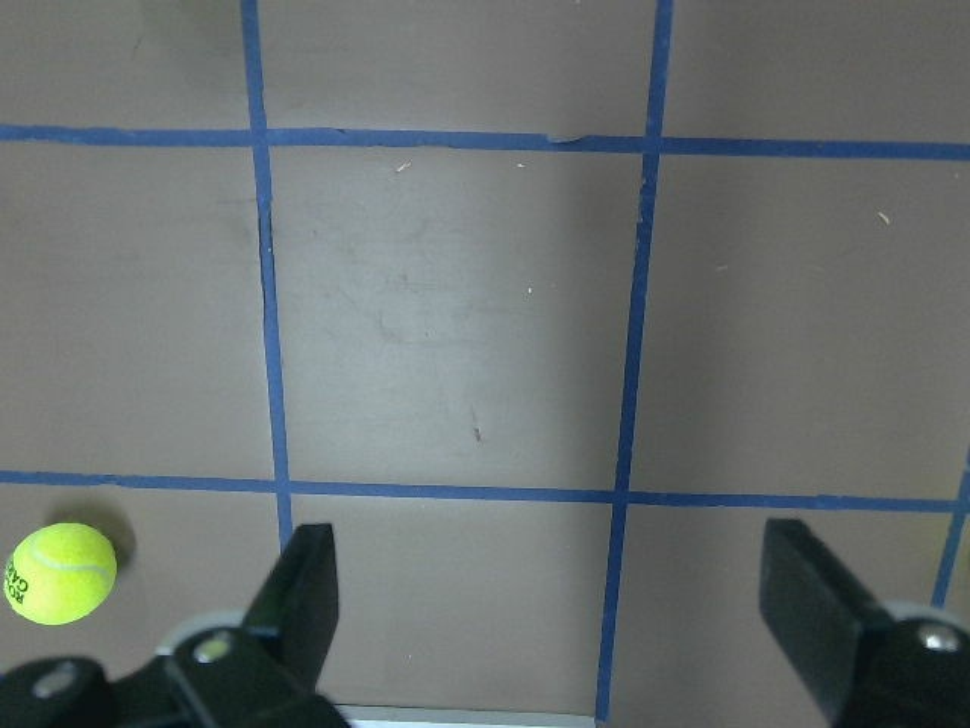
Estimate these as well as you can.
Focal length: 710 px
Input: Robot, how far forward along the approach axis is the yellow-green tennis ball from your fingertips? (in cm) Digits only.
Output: 27.3
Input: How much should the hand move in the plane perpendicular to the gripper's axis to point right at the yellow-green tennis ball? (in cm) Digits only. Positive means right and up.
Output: [-30.4, -15.9]
